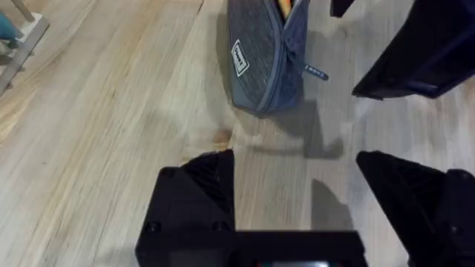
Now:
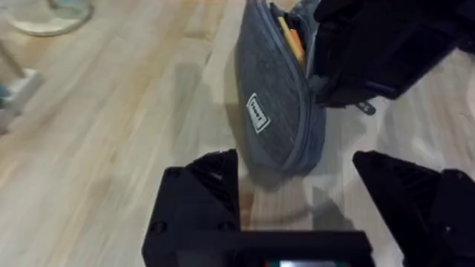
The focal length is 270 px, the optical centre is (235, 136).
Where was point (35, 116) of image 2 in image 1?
[44, 56]
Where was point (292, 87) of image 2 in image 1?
[267, 33]
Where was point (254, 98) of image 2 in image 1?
[237, 44]
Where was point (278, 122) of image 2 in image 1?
[256, 66]
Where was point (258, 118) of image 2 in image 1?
[240, 62]
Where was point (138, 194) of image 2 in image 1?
[134, 126]
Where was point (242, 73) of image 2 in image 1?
[230, 20]
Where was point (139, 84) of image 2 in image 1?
[136, 29]
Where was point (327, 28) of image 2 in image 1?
out of view
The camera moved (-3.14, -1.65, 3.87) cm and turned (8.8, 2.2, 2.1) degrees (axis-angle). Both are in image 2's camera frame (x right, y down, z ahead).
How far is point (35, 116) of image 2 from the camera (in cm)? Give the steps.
Match in image 1: (44, 56)
Lens distortion: small
Corrected for the turn = (44, 56) rotated by (-8.8, -2.2, -2.1) degrees = (32, 105)
Shift in y = 105 - 116 = -11 px
Pixels from centre = 105 - 136 = -31 px
Depth = (focal length · move down - pixels from centre · move ahead) / shift = (270 · (-1.65) - (-31) · 3.87) / (-11) = (-445.5 - (-119.97)) / (-11) = -325.53 / (-11) = 29.6 cm
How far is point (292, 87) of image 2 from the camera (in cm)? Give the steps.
Match in image 1: (267, 33)
Lens distortion: small
Corrected for the turn = (267, 33) rotated by (-8.8, -2.2, -2.1) degrees = (252, 78)
Shift in x = 252 - 292 = -40 px
Pixels from centre = 252 - 235 = 17 px
Depth = (focal length · move right - pixels from centre · move ahead) / shift = (270 · (-3.14) - 17 · 3.87) / (-40) = (-847.8 - 65.79) / (-40) = -913.59 / (-40) = 22.8 cm
